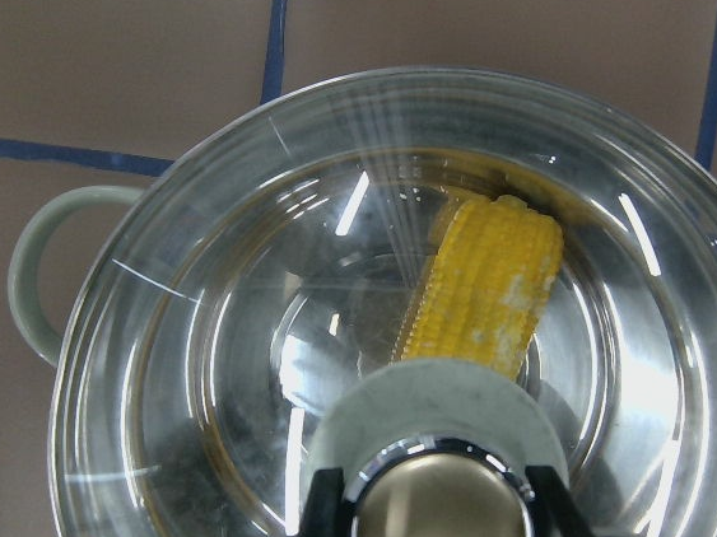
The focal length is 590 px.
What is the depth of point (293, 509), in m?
0.282
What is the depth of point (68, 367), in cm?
19.4
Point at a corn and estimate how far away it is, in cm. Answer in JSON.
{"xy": [489, 286], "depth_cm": 24.1}
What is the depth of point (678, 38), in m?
0.320
